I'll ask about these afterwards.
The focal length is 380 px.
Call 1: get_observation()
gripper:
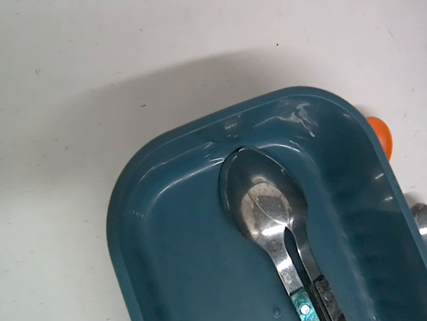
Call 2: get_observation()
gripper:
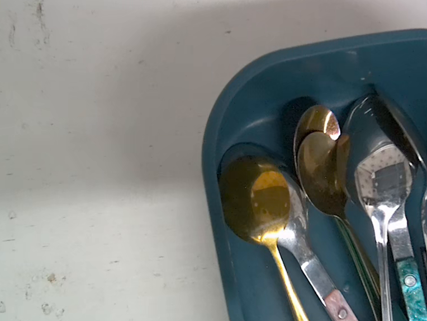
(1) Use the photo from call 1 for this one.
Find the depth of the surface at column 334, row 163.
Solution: 256 millimetres, roughly.
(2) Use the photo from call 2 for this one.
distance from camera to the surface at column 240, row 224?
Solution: It's about 214 millimetres away.
